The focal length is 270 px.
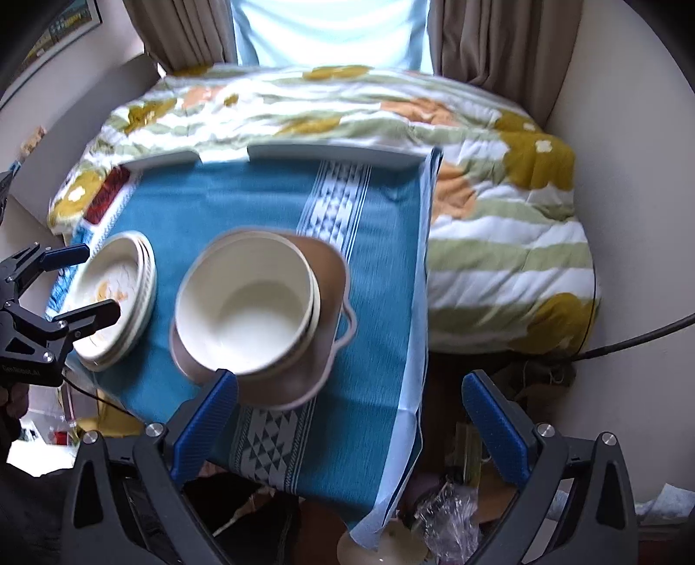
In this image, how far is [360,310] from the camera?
0.263 meters

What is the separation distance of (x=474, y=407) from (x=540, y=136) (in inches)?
31.82

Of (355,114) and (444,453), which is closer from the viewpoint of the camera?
(355,114)

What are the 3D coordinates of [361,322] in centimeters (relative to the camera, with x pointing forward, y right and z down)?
(25.8, 1.3, 2.5)

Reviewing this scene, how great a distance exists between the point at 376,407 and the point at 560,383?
676mm

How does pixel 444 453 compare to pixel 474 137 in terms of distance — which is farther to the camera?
pixel 444 453

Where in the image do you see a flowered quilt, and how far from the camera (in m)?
(478,174), 0.565 m

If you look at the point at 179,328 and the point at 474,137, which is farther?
the point at 474,137

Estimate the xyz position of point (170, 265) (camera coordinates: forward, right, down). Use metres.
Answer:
(0.294, -0.234, -0.042)

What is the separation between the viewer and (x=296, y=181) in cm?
33.4

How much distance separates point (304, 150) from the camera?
13.02 inches

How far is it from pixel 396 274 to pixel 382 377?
4.22 inches

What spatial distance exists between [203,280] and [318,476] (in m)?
0.202

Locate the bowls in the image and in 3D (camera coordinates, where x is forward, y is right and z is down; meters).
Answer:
(247, 312), at (0.227, -0.090, 0.014)

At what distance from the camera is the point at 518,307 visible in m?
0.462

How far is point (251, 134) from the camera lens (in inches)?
26.62

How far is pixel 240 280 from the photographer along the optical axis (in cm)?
22.9

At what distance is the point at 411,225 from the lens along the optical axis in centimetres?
29.1

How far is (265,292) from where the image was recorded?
9.20 inches
